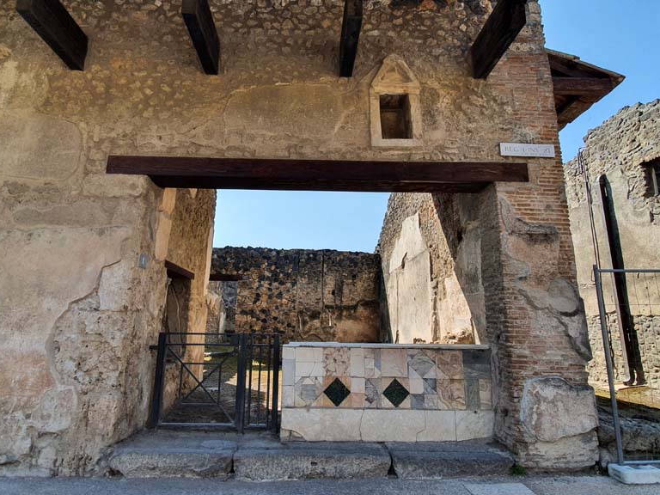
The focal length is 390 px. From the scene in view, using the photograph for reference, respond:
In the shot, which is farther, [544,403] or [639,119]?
[639,119]

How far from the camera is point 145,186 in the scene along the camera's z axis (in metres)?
4.10

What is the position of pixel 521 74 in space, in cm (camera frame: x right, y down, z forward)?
(221, -201, 459)

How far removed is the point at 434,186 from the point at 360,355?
80.4 inches

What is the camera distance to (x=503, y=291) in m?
4.02

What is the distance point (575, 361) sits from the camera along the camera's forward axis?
3909 millimetres

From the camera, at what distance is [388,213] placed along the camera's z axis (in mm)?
11747

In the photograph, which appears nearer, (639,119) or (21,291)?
(21,291)

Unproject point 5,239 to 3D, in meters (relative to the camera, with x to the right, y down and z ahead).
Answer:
(-3.28, -0.08, 3.86)

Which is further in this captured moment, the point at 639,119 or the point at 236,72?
the point at 639,119

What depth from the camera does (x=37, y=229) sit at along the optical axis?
3897mm

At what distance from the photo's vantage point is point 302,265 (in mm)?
13815

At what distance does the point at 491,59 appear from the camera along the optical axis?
421 centimetres

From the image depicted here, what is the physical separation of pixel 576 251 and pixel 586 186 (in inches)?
73.5

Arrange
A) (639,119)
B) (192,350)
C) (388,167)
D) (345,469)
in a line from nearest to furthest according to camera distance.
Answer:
(345,469)
(388,167)
(192,350)
(639,119)

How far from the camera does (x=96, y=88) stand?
428 centimetres

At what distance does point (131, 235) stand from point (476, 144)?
3.82m

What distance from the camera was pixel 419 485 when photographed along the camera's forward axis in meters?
3.41

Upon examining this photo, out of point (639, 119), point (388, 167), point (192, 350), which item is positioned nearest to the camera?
point (388, 167)

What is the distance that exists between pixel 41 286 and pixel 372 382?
3468 mm

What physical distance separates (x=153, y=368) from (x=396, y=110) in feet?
13.7

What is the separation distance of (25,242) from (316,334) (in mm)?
10206

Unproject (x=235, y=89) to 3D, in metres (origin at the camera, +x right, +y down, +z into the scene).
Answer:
(-1.06, -1.78, 4.37)
